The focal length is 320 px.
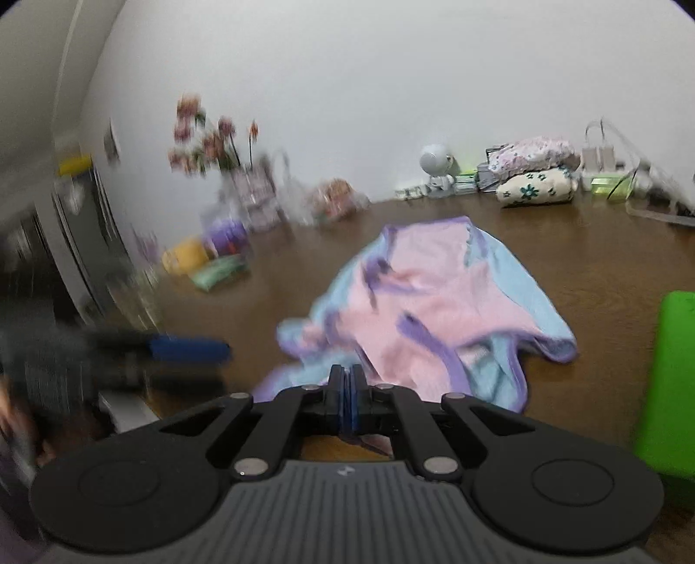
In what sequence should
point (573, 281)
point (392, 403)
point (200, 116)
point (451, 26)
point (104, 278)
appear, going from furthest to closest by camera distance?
point (104, 278), point (200, 116), point (451, 26), point (573, 281), point (392, 403)

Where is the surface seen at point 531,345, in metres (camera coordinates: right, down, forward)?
(0.129, 0.035, 0.202)

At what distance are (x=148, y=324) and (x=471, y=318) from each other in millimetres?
546

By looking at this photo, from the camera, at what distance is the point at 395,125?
778 millimetres

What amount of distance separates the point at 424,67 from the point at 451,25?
139 mm

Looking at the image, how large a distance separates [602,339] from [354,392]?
205 millimetres

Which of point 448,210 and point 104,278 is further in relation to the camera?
point 104,278

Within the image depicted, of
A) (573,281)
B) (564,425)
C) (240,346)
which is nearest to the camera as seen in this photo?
(564,425)

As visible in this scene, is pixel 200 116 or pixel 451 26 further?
pixel 200 116

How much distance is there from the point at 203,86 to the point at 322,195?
0.87 meters

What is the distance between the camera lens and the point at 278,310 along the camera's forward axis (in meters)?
0.42

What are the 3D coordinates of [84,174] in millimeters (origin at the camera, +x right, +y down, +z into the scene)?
(-2714, -1239, 2332)

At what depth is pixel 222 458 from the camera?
0.209ft

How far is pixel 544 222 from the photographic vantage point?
0.41 metres

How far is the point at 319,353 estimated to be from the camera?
0.940 ft

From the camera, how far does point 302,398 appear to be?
9.1cm

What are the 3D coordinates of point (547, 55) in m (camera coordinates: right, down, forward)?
(0.438, -0.529, 0.464)

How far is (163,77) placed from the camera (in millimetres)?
1182

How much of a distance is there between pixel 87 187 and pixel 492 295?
11.980 ft

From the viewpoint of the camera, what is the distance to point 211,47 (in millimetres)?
936

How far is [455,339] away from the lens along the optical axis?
0.774 ft

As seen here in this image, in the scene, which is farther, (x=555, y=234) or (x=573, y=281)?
(x=555, y=234)
